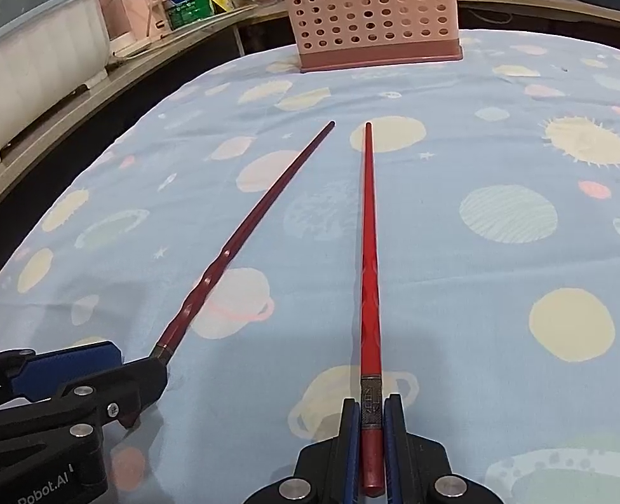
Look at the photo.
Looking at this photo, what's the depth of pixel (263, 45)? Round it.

Approximately 39 inches.

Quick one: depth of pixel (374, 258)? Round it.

Depth: 7 inches.

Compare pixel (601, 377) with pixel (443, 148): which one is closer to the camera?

Pixel (601, 377) is nearer the lens.

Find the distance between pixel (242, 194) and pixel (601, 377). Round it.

It comes to 9 inches.

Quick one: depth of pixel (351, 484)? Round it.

That's 3 inches.

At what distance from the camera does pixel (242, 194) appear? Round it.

Approximately 10 inches.

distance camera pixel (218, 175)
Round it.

Its depth is about 11 inches.

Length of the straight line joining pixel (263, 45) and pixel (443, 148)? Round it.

That's roughly 37 inches.

